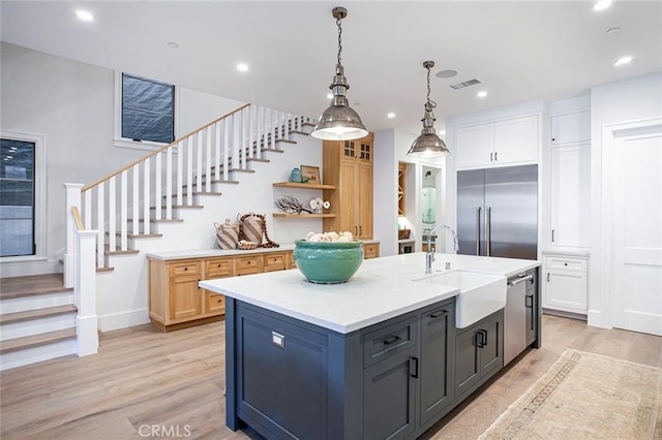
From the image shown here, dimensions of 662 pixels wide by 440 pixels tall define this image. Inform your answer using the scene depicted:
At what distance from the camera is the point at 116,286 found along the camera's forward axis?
13.8 ft

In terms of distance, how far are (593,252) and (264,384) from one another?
4.27 meters

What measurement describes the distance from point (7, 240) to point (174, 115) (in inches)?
112

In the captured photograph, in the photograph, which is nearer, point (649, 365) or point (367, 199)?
point (649, 365)

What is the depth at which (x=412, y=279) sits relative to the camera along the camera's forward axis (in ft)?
8.47

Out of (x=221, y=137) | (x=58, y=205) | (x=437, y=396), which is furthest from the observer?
(x=221, y=137)

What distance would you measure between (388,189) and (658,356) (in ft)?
13.8

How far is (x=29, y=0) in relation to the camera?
2.57 metres

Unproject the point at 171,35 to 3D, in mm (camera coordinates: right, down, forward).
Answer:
(-1359, -1570, 3102)

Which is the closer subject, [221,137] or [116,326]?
[116,326]

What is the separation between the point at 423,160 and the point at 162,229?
15.6ft

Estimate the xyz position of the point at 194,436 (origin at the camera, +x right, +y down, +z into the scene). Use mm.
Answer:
(-812, 1293, 2176)

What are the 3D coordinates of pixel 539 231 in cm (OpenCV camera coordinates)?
(277, 16, 485)

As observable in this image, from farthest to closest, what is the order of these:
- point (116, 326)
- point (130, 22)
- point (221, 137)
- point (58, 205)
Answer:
point (221, 137) → point (58, 205) → point (116, 326) → point (130, 22)

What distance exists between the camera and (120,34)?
10.1ft

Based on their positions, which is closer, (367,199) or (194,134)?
(194,134)

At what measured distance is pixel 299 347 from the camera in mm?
1785

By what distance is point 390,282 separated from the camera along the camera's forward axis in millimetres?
2445

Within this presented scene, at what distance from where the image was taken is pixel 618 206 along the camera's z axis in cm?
425

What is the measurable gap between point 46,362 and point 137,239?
1.54 m

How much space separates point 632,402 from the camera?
8.39 ft

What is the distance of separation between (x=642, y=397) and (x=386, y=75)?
3568 mm

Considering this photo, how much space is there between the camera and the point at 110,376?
298 centimetres
